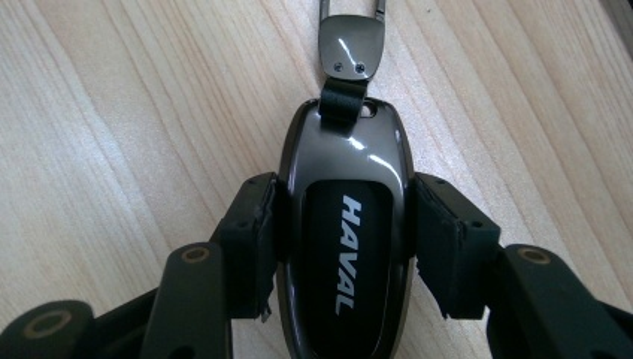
The depth gap between the dark glossy car key fob at (x=339, y=157) and the farther spot at pixel (x=521, y=33) is 1.0 inches.
From the lens, the spot at pixel (x=262, y=323) is about 4.2 inches away.
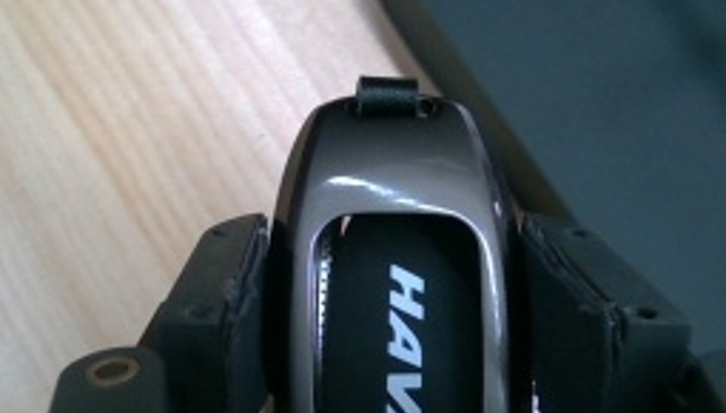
From the lens, the spot at pixel (x=303, y=44) is about 8.5 inches away.
